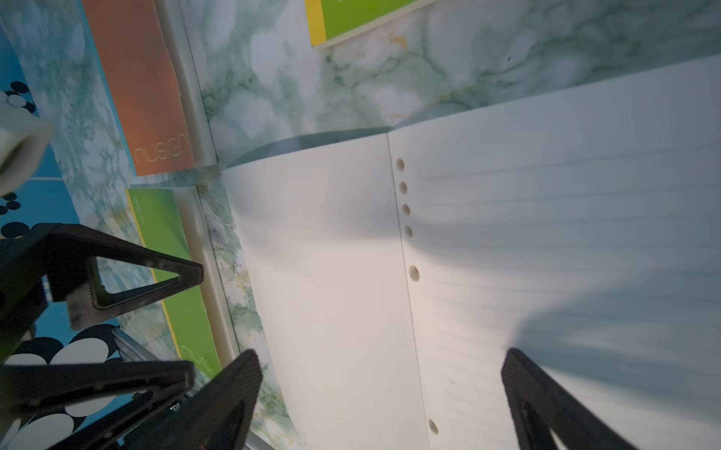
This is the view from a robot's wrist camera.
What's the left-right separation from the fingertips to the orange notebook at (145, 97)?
Compared with the fingertips, the orange notebook at (145, 97) sits off to the side by 180 millimeters left.

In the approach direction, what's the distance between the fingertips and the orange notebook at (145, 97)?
Projected onto the approach axis, the distance from the fingertips to the orange notebook at (145, 97) comes to 156 millimeters.

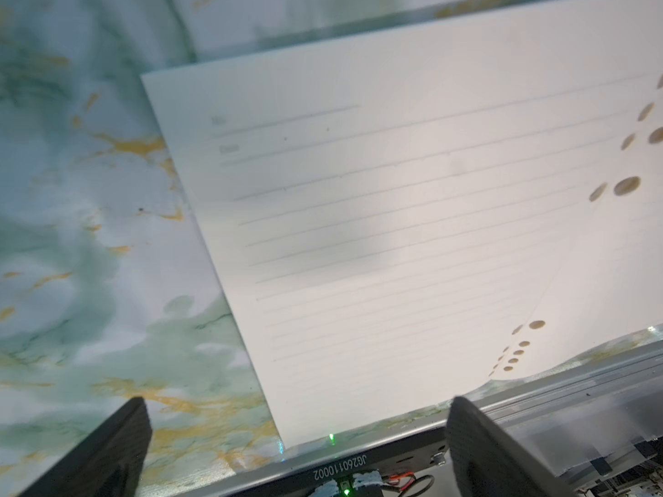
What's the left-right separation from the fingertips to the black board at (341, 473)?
Compared with the fingertips, the black board at (341, 473) sits off to the side by 42 millimeters right.

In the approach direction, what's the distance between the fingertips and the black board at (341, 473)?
Projected onto the approach axis, the distance from the fingertips to the black board at (341, 473) comes to 81 millimeters.

